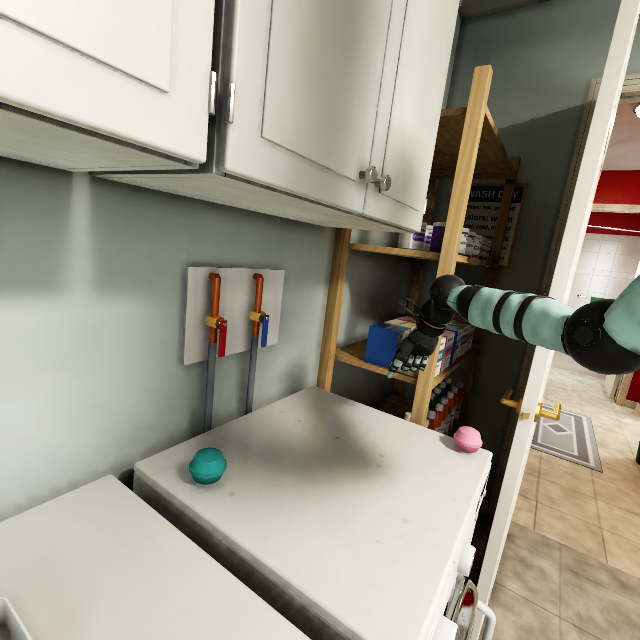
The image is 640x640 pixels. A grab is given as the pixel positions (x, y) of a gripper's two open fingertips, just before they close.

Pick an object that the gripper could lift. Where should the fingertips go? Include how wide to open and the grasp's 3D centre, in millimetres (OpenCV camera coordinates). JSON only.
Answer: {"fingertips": [[187, 478], [230, 461]], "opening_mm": 85, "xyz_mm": [-197, 268, 645]}

